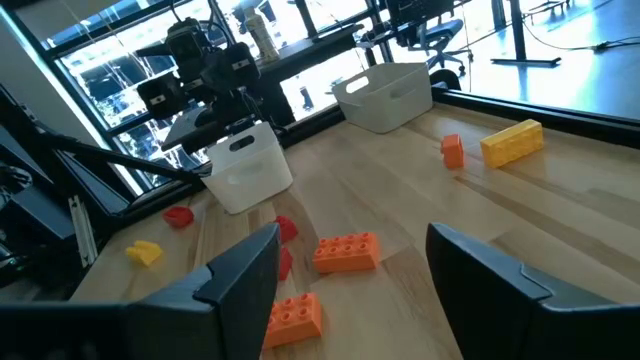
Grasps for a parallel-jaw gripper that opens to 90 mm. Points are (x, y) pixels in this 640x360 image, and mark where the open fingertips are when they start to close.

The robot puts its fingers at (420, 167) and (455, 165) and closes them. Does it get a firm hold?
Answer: No

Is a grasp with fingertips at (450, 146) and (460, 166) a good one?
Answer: Yes

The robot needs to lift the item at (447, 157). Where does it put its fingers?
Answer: [[437, 157], [473, 154]]

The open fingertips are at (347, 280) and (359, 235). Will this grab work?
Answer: Yes

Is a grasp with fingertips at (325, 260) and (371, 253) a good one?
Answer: No

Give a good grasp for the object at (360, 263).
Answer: [[311, 269], [385, 258]]

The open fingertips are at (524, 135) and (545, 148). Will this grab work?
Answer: Yes

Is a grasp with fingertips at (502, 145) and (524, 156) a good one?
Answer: Yes

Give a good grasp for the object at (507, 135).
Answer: [[476, 161], [546, 137]]

